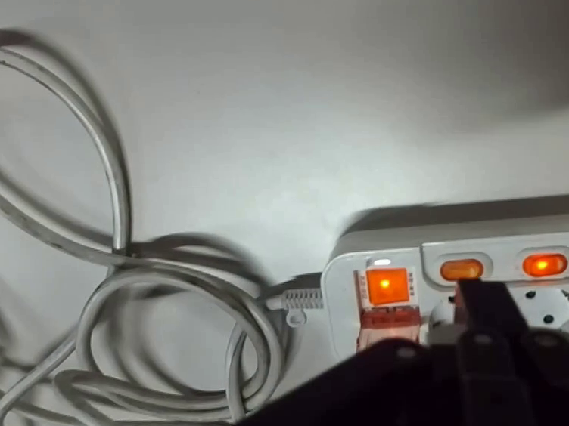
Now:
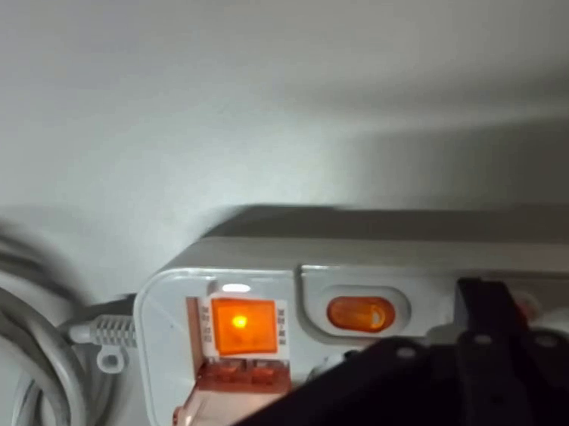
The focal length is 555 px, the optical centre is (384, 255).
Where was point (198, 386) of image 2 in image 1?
[362, 326]
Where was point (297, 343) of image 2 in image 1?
[422, 293]
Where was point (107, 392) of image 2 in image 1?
[286, 341]
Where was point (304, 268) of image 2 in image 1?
[424, 245]
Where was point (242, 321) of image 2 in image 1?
[386, 282]
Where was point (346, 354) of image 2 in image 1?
[454, 297]
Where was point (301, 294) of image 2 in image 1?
[423, 262]
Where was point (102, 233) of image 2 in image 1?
[279, 237]
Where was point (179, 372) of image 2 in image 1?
[351, 319]
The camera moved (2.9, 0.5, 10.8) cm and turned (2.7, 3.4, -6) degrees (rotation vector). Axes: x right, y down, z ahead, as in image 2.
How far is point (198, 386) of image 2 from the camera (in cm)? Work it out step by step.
Match in image 1: (362, 326)
Lens distortion: small
Without the rotation = (362, 326) rotated by (-2.7, -3.4, 6) degrees = (320, 349)
Shift in x = 320 − 198 = 122 px
Pixels from centre = 320 − 384 = -64 px
Depth = (focal length × move right − pixels from centre × move ahead) / shift = (555 × 2.9 − (-64) × 10.8) / 122 = (1609.5 − (-691.2)) / 122 = 2300.7 / 122 = 18.9 cm
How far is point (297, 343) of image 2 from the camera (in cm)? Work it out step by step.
Match in image 1: (422, 293)
Lens distortion: small
Without the rotation = (422, 293) rotated by (-2.7, -3.4, 6) degrees = (384, 321)
Shift in x = 384 − 297 = 87 px
Pixels from centre = 384 − 384 = 0 px
Depth = (focal length × move right − pixels from centre × move ahead) / shift = (555 × 2.9 − 0 × 10.8) / 87 = (1609.5 − 0) / 87 = 1609.5 / 87 = 18.5 cm
